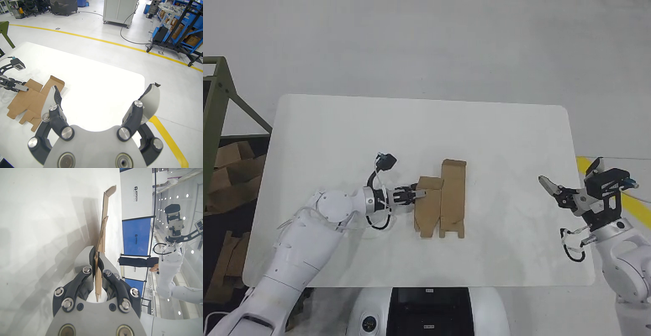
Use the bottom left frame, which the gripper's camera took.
Operator: How far is point [119, 296] located from the worktop at [39, 215]? [inches]
Robot: Measured in 3D, the distance from point [119, 296] to the worktop at [39, 215] is 4.5 inches.
Operator: Find the depth of the worktop at [39, 215]. [inches]
Robot: The z-distance from the camera to the worktop at [39, 215] is 3.2 inches.
Operator: What is the true 3D distance from point [77, 198] to point [169, 242]? [inches]
Robot: The estimated distance from point [169, 242] to point [77, 198] is 17.4 inches.
Operator: For this image, determine the depth of point [146, 251]. [inches]
Robot: From where the picture was taken, point [146, 251] is about 113.7 inches away.
Operator: Along the camera's optical axis, how much farther is point [146, 245] than point [77, 198]? [inches]
Robot: The difference in camera distance, point [146, 245] minus point [77, 198], is 104.6 inches.
